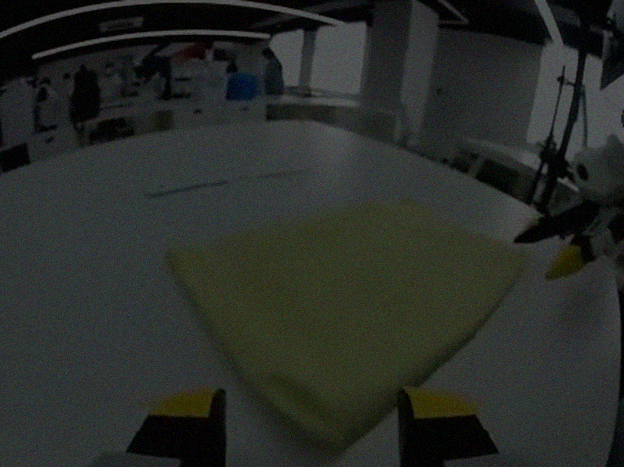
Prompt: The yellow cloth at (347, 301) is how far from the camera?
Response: 8.8 in

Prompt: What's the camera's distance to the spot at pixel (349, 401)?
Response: 5.7 in

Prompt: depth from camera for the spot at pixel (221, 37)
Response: 201.6 in

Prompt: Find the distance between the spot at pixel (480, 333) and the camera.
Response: 8.2 in

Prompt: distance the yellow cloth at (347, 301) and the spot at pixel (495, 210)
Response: 17.4 in

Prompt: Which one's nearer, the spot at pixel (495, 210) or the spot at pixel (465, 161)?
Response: The spot at pixel (495, 210)

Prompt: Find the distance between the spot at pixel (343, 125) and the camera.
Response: 115.7 in

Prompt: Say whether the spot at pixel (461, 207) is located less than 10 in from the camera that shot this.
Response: Nope

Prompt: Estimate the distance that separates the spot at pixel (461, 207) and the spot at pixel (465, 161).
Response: 81.9 in

